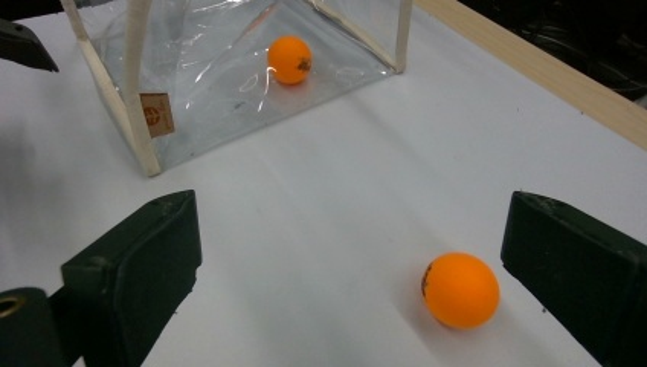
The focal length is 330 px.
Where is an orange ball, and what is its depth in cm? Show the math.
Location: (460, 279)
Opposite edges: (423, 290), (498, 290)
Apparent size = 498 - 423 = 75 px
True size ≈ 3.7 cm
Distance from the camera = focal length * true size / apparent size = 330 * 3.7 / 75 = 16.3 cm
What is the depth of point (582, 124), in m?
0.293
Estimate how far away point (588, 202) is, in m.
0.244
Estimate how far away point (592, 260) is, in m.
0.066
